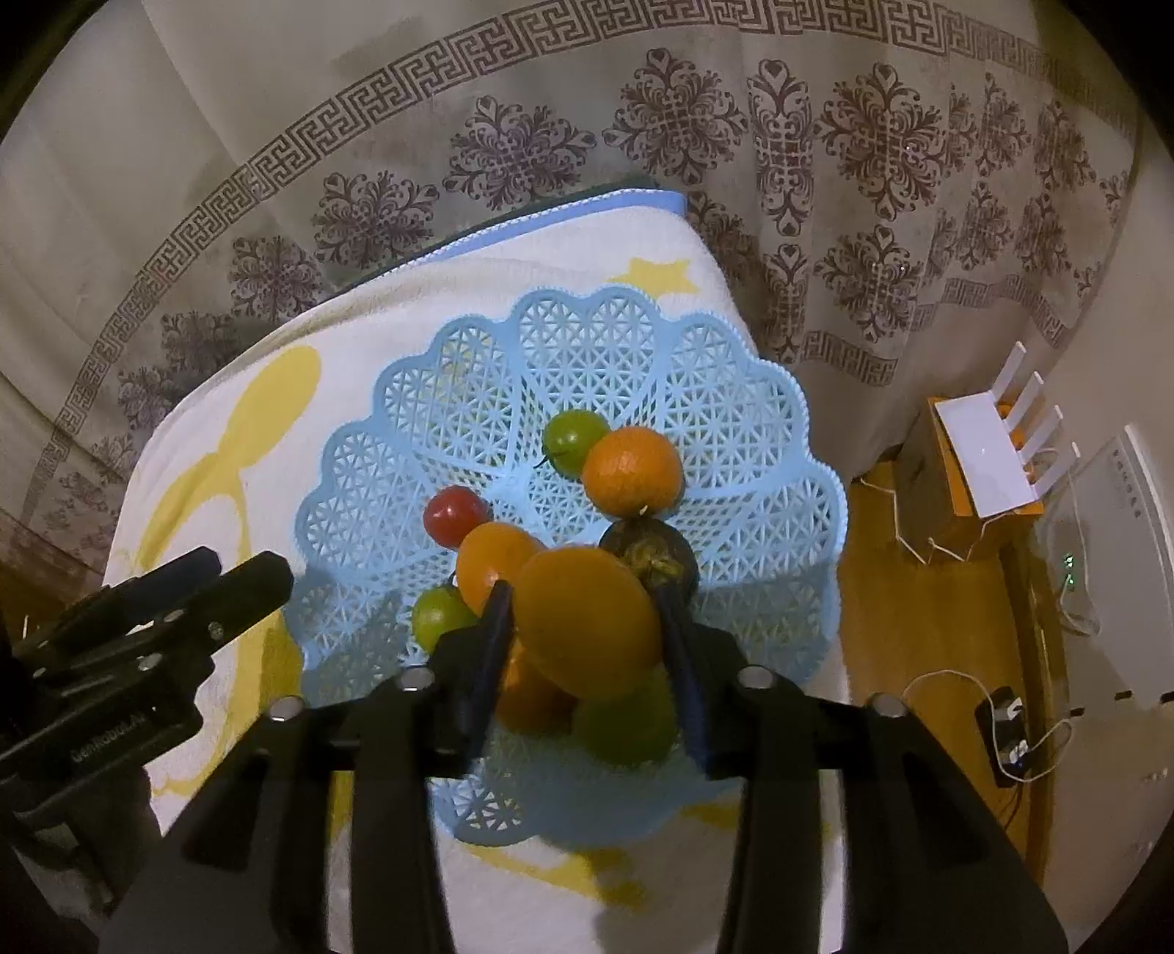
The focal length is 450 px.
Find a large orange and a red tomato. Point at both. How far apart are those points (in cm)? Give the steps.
Large orange: pixel (588, 624), depth ~ 9.8 cm
Red tomato: pixel (456, 514), depth ~ 19.4 cm
Difference in the image plane ~ 6.0 cm
Depth difference = 19.4 - 9.8 = 9.6 cm
Distance = sqrt(difference in the image plane**2 + depth difference**2) = sqrt(6.0**2 + 9.6**2) = 11.3 cm
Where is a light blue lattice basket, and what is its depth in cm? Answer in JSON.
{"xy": [588, 353], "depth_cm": 20.1}
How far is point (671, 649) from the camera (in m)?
0.092
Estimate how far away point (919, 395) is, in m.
0.621
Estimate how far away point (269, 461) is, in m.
0.301
